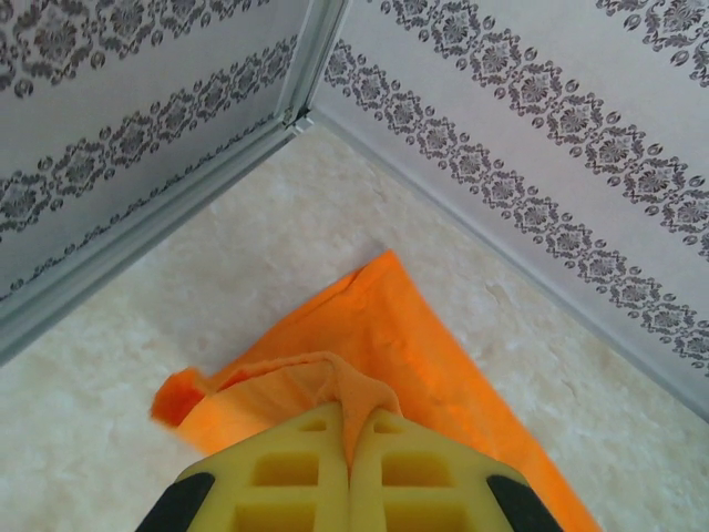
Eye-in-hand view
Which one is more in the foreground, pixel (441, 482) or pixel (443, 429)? pixel (441, 482)
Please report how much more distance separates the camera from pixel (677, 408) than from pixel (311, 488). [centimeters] 57.4 cm
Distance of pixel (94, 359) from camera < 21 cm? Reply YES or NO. NO
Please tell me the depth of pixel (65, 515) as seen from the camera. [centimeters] 32.8 cm
